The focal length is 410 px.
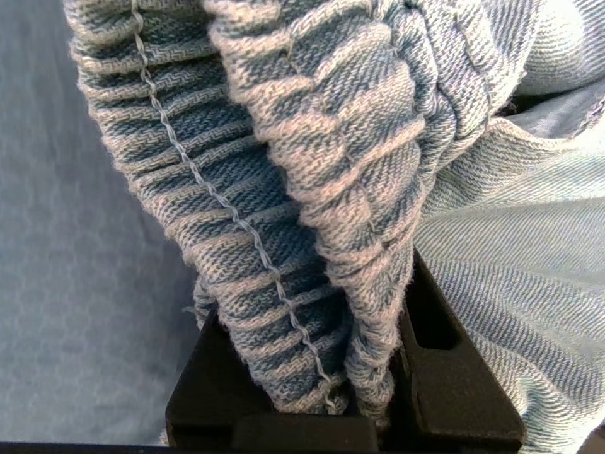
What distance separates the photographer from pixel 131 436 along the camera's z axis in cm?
15.1

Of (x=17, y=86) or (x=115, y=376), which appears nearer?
(x=17, y=86)

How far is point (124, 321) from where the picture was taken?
0.444 feet

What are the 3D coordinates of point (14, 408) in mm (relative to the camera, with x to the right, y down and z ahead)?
(-97, 61, 131)

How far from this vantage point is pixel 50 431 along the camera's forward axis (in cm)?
13.8

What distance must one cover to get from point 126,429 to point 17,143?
0.351 ft

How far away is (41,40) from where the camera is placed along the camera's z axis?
107 millimetres

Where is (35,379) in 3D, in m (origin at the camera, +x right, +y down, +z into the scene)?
(-0.089, 0.051, 0.130)

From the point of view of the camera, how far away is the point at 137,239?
0.129 meters

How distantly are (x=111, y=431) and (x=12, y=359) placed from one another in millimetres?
45

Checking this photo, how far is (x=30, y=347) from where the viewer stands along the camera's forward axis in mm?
127

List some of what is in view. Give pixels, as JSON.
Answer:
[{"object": "gathered waistband", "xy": [287, 207]}]

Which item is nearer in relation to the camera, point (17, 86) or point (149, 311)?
point (17, 86)

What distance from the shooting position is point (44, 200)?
0.382ft

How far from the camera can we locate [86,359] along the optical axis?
13.4 cm

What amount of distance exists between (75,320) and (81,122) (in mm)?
64

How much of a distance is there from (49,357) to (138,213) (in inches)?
2.25
